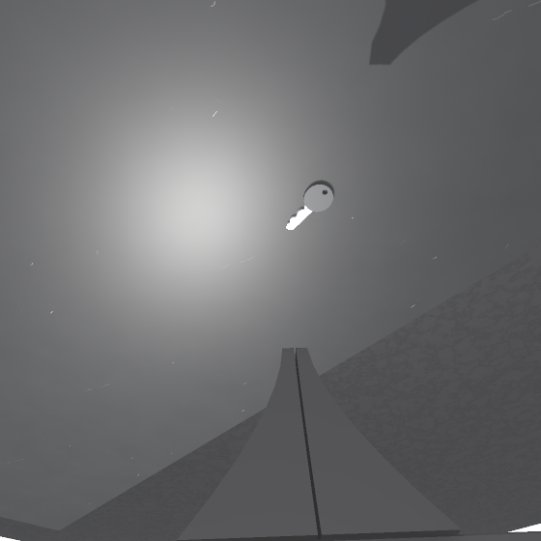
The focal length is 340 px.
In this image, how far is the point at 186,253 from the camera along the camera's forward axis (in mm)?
283

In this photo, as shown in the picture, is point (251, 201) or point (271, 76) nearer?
point (271, 76)

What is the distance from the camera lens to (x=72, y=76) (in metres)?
0.206

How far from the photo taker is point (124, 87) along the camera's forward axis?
210mm

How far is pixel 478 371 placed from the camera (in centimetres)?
182.2

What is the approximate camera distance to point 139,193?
0.824 feet

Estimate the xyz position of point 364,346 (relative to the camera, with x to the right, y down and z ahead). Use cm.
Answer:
(10.0, 8.1, 35.7)

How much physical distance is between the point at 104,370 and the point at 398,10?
0.407m

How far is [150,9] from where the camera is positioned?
18.7cm

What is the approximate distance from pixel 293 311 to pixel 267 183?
132 mm

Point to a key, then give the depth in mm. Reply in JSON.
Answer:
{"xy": [312, 203], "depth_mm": 254}

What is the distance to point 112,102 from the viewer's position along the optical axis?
0.215 meters

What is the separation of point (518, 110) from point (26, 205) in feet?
1.166

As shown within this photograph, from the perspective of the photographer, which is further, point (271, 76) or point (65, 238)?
point (65, 238)

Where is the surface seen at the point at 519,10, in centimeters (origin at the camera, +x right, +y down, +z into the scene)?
(14.1, -14.8, 19.1)

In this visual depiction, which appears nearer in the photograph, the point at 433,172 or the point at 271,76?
the point at 271,76

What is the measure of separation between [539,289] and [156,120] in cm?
179.6

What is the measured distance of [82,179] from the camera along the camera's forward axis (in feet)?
0.800
